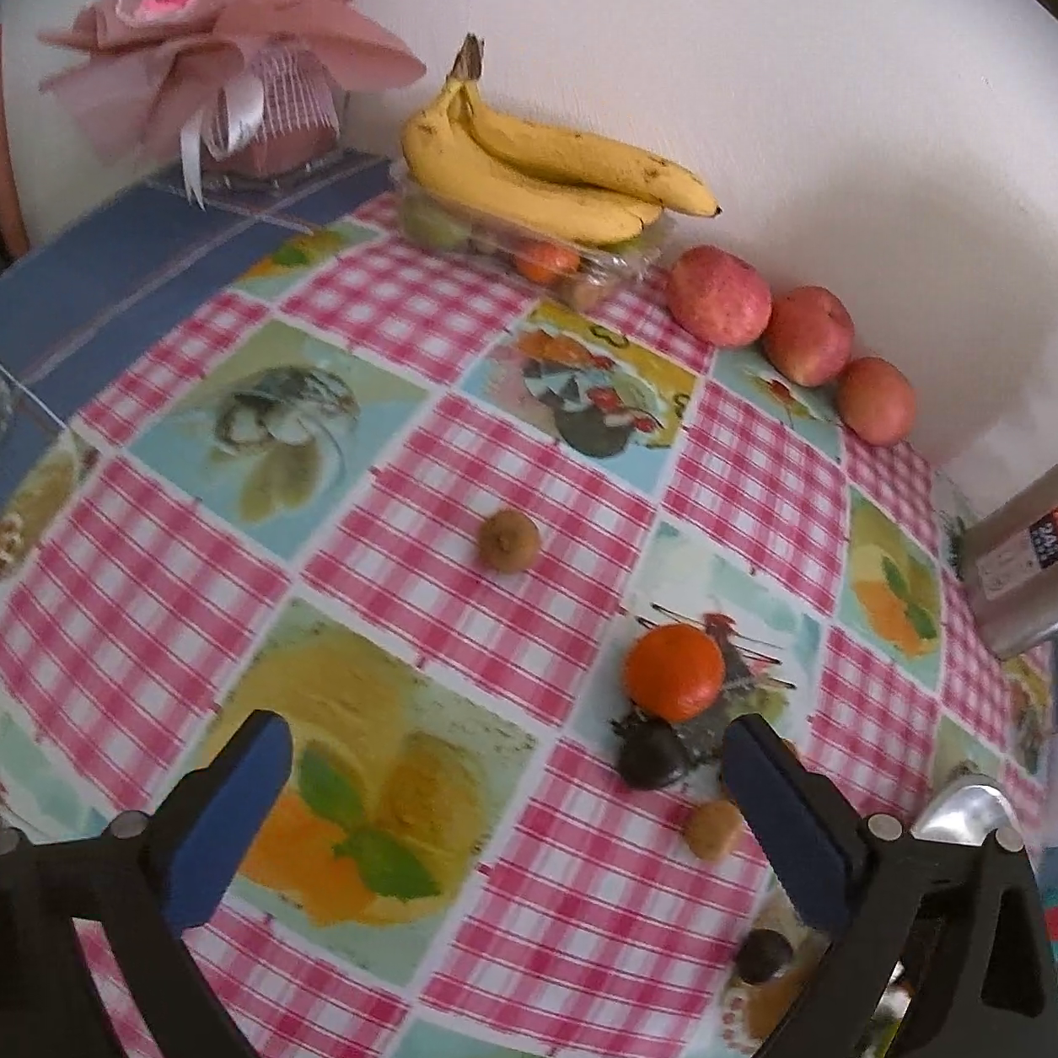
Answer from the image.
[request] In this frame rotated by 180 degrees, is the small brown fruit at pixel [508, 538] to the right or left of the larger orange at pixel [672, 668]?
[reply] Right.
[request] Which way, left or right in the camera view, would the larger orange at pixel [672, 668] need to slide to close the horizontal gap with the small brown fruit at pixel [508, 538]?
[reply] Left.
